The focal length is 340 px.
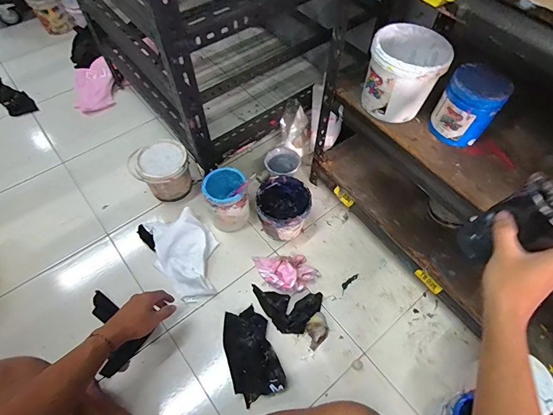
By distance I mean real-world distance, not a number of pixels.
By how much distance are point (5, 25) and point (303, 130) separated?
153.2cm

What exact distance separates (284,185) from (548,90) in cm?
54.2

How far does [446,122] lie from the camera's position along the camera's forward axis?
58.3cm

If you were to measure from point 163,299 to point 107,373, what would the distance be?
0.200 meters

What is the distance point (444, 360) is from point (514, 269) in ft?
1.390

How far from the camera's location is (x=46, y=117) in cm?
117.8

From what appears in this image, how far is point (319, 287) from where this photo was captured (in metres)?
0.803

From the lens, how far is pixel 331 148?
0.908 m

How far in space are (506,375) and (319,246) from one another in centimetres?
53.3

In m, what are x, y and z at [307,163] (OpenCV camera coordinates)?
(0.091, -0.129, 0.987)

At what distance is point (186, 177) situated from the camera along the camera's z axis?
2.882 feet

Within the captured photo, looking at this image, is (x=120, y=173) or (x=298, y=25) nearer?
(x=120, y=173)

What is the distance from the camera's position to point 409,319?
763mm

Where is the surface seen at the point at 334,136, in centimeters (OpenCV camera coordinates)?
(15.7, -19.0, 91.0)

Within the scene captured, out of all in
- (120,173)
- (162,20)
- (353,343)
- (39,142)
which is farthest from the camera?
(39,142)

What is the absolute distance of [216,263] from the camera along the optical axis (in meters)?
0.834

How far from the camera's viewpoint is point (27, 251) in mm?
896

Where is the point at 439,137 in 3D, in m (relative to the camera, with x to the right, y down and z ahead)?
(0.294, -0.127, 0.611)

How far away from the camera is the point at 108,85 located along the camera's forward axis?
1221 millimetres

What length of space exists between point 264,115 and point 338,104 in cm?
25.6

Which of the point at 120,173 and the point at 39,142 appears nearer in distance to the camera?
the point at 120,173

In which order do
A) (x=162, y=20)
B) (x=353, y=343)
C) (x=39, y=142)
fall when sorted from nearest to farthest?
(x=162, y=20), (x=353, y=343), (x=39, y=142)
